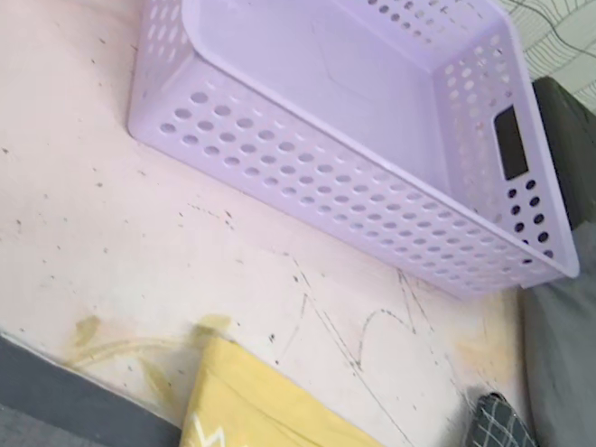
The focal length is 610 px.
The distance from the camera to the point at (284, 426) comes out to 308 millimetres.
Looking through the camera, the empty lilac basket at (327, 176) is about 362 millimetres away.
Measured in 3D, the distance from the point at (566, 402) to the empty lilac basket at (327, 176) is 270 millimetres.
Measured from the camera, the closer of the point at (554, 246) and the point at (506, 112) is the point at (554, 246).
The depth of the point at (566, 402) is 490 millimetres.
